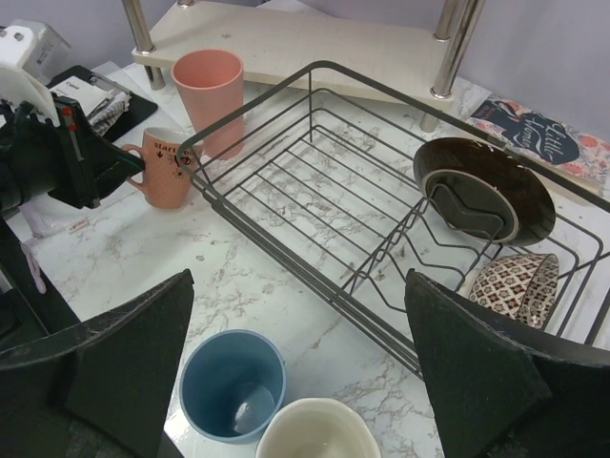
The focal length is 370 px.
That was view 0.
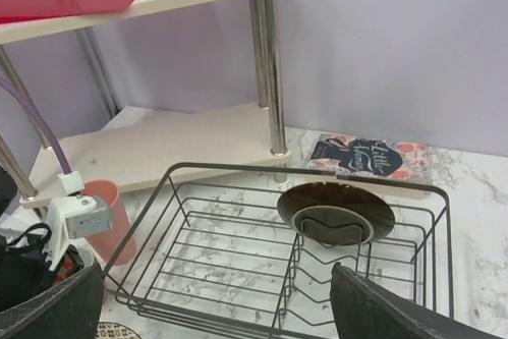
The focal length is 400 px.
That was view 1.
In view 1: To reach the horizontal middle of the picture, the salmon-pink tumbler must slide right.
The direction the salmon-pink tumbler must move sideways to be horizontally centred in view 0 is right.
